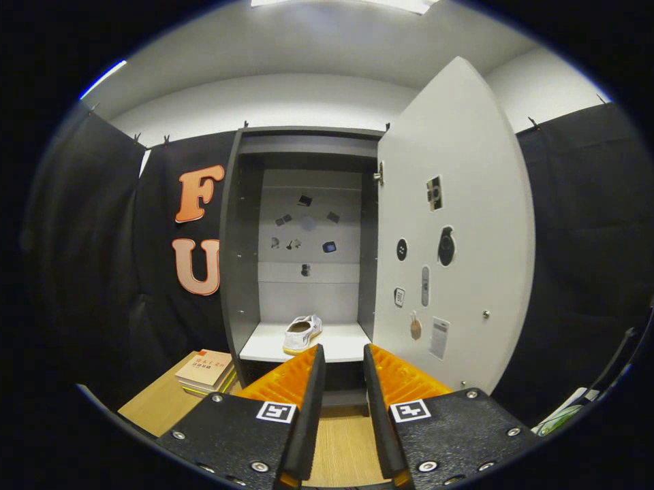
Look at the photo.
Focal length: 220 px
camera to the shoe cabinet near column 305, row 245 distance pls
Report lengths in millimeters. The camera is 737 millimetres from the shoe cabinet near column 305, row 245.
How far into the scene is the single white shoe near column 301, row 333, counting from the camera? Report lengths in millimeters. About 493 millimetres from the camera.
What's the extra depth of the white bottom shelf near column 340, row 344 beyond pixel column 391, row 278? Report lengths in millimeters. Looks like 165 millimetres.
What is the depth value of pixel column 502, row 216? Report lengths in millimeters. Pixel column 502, row 216 sits about 139 millimetres away.
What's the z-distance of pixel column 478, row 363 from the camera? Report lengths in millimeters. I'd estimate 141 millimetres.
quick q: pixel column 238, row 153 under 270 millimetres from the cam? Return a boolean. false
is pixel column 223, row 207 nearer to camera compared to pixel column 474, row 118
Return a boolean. false
